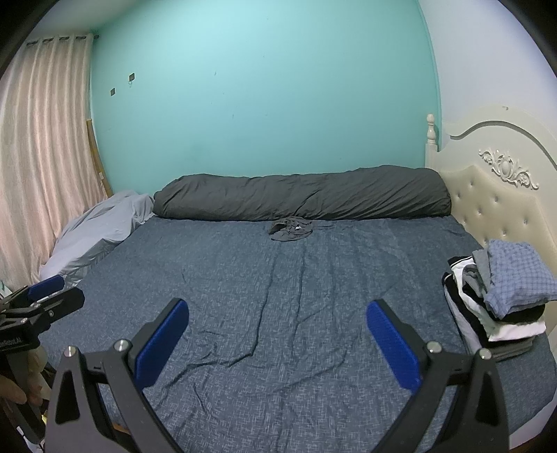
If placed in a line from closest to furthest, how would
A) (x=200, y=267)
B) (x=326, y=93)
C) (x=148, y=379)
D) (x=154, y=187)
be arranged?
1. (x=148, y=379)
2. (x=200, y=267)
3. (x=326, y=93)
4. (x=154, y=187)

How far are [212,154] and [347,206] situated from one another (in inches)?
38.19

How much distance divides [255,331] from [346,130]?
1204mm

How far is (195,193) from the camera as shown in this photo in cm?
121.7

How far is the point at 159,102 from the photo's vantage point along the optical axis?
3.895 feet

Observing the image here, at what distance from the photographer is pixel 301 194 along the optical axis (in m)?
1.10

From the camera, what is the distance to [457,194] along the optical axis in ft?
2.67

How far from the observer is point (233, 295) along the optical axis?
68.5 centimetres

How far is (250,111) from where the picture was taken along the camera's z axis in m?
1.18

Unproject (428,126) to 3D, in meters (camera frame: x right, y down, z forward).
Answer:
(0.982, -0.741, 0.997)

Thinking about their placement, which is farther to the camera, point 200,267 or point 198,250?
point 198,250

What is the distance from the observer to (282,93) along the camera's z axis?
1098 mm

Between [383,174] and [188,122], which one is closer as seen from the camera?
[383,174]

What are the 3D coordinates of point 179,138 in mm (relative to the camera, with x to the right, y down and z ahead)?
(-719, -743, 1325)

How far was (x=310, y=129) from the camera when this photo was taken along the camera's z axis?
1191 mm

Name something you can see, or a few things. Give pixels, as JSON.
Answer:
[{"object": "curtain", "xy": [45, 156]}, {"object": "cream headboard", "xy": [494, 202]}]

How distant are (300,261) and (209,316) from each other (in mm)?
398

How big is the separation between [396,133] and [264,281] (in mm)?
1199
